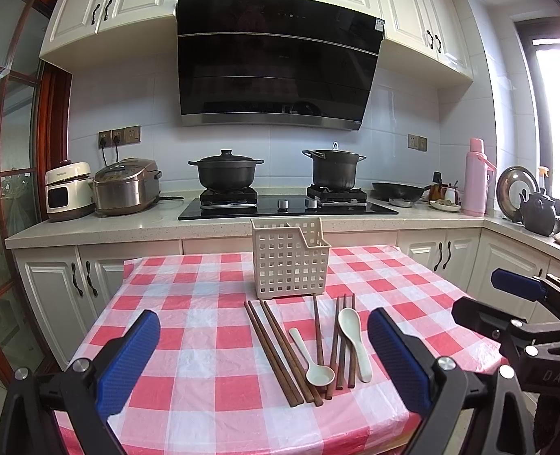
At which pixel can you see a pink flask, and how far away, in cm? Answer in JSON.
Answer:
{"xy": [475, 177], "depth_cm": 94.0}

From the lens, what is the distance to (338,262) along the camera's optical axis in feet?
2.241

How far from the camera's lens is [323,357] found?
1.058 feet

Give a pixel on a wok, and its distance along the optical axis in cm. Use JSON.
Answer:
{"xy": [397, 191], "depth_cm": 119.5}

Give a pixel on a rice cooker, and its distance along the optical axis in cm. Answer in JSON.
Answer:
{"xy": [125, 185], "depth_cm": 80.3}

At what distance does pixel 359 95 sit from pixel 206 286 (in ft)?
3.674

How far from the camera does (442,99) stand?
1.321 meters

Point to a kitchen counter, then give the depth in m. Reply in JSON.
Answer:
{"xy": [110, 226], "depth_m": 0.681}

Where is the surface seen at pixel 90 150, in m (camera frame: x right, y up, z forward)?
(-1.019, 0.440, 1.041)

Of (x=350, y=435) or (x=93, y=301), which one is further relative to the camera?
(x=93, y=301)

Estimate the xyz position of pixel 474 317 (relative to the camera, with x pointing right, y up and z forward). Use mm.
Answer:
(122, -53, 114)

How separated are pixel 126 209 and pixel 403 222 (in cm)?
102.3

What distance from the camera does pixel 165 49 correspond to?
38.47 inches

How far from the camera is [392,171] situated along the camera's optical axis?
1.429m

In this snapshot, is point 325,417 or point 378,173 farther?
point 378,173

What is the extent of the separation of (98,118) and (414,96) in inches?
75.50

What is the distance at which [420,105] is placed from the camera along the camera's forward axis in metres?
1.356

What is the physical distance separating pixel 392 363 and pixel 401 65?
1623mm

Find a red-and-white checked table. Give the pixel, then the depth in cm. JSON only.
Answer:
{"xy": [192, 381], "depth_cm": 26.8}

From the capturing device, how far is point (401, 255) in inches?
28.80

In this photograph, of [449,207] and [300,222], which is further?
[449,207]

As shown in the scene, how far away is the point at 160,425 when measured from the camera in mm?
190

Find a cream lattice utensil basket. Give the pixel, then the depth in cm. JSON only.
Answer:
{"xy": [288, 261], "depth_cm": 47.3}
